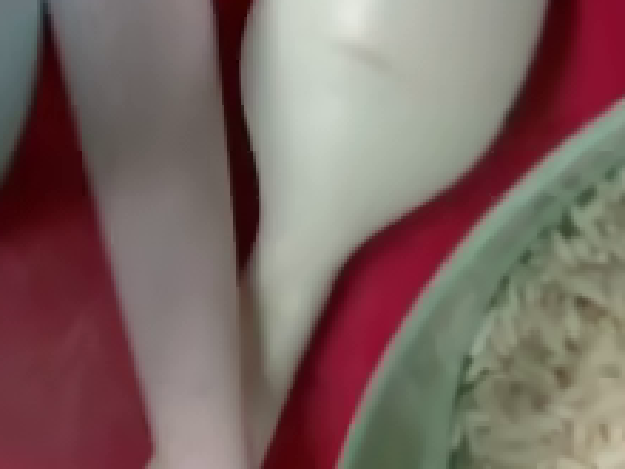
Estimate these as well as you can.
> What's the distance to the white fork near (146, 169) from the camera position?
around 12.1 cm
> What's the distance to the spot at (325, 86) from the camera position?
around 11.4 cm
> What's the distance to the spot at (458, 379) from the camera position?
around 11.6 cm
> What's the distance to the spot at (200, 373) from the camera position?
around 12.6 cm
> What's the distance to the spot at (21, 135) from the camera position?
around 13.1 cm
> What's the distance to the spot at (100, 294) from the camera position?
around 13.5 cm
